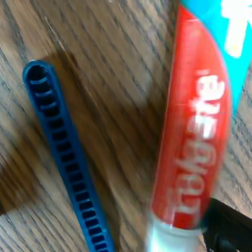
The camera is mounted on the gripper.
### How far laterally do the gripper fingers have to travel to be aligned with the blue comb at (x=65, y=164)?
Left by 11 millimeters.

### If I want the fingers aimed exactly at the toothpaste tube at (x=198, y=133), how do I shift them without going forward?
Right by 35 millimeters, up by 36 millimeters.

